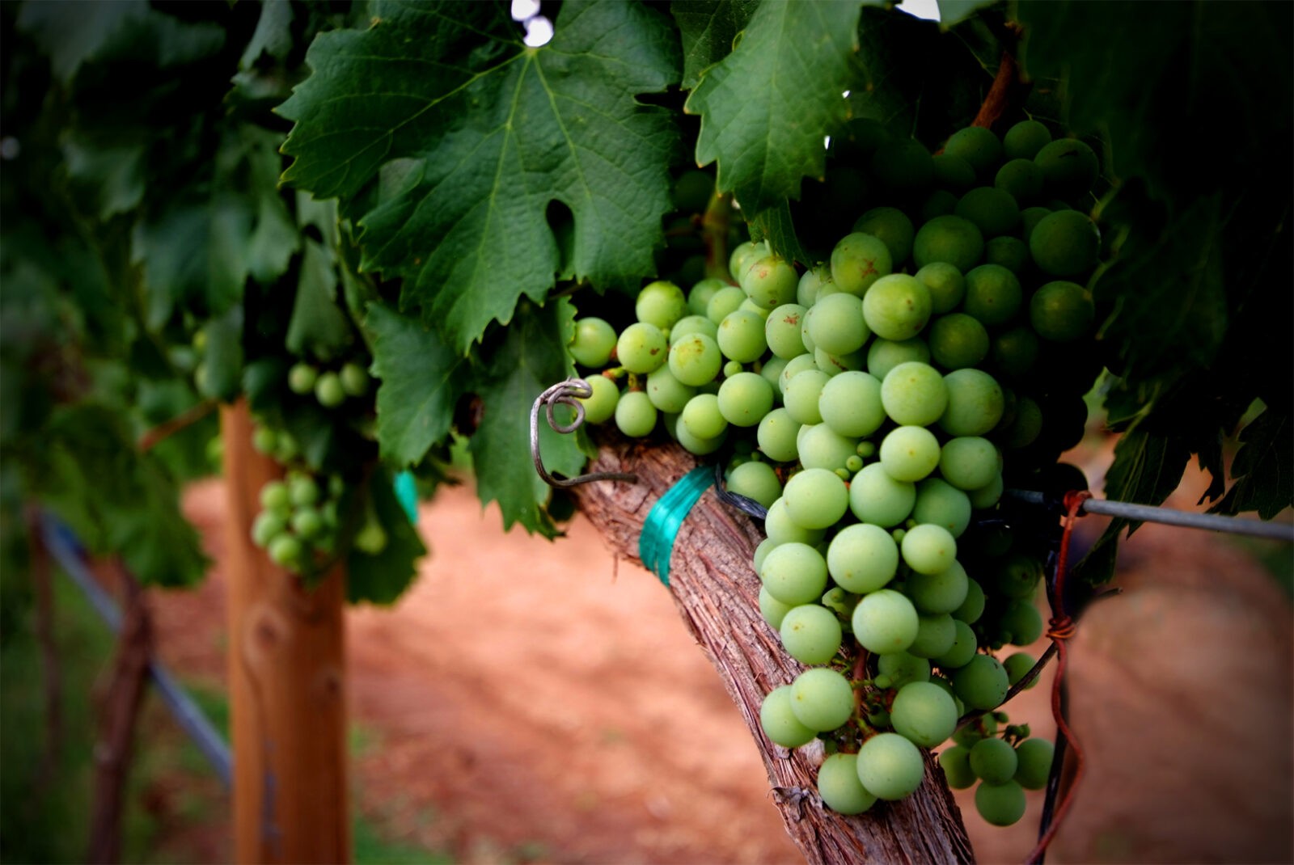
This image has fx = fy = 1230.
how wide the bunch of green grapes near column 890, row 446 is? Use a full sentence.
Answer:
A grasp on the bunch of green grapes near column 890, row 446 requires a jaw opening of about 4.7 inches.
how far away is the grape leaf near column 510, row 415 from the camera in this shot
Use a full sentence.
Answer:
The camera depth at the grape leaf near column 510, row 415 is 15.8 inches.
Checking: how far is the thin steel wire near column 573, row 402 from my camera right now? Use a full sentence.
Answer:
The depth of the thin steel wire near column 573, row 402 is 14.7 inches.
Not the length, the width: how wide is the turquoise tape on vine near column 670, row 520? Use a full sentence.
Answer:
The estimated width of the turquoise tape on vine near column 670, row 520 is 0.4 inches.
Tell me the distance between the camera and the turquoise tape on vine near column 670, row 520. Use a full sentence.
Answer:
Seen from the camera, the turquoise tape on vine near column 670, row 520 lies at a depth of 14.1 inches.
